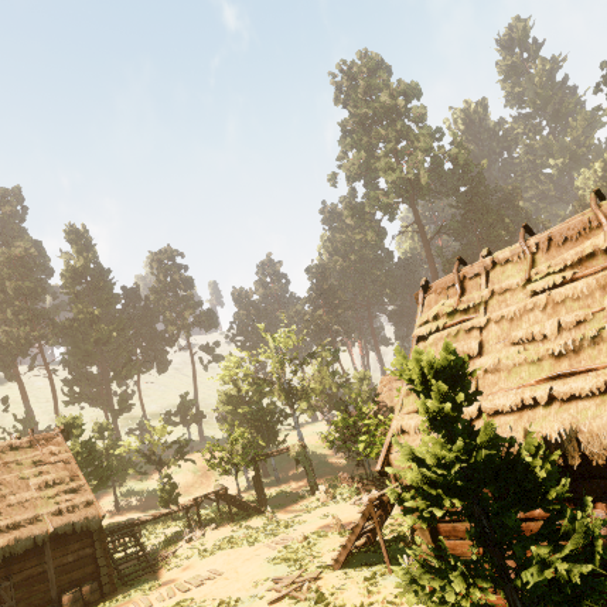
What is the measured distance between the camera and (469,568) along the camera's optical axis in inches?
250

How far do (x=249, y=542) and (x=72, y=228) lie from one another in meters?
53.7

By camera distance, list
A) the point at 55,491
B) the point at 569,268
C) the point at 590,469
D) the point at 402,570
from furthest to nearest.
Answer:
the point at 55,491, the point at 569,268, the point at 590,469, the point at 402,570

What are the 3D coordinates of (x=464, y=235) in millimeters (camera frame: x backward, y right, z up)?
(-66047, 22619, 9207)

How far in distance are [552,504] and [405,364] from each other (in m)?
2.90

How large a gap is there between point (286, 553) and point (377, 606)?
22.4 ft

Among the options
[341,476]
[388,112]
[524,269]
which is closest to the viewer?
[524,269]

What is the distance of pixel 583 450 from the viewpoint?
803 cm

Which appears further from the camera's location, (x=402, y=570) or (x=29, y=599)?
(x=29, y=599)

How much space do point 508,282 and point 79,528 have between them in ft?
62.8

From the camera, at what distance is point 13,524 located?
17.4m

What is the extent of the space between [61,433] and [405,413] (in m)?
19.9

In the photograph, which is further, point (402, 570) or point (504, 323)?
point (504, 323)

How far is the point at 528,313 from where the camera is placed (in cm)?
1051

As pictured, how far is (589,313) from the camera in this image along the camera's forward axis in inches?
366

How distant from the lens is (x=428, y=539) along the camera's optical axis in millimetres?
9921

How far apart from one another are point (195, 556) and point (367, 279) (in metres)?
59.2

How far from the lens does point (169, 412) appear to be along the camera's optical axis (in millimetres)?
56248

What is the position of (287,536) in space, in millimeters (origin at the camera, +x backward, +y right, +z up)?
(-19666, -723, -10642)

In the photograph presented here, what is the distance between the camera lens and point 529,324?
10317mm

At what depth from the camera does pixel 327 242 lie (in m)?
77.3

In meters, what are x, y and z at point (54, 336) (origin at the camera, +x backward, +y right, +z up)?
(-56.52, -31.99, -4.37)

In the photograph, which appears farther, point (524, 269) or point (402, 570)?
point (524, 269)
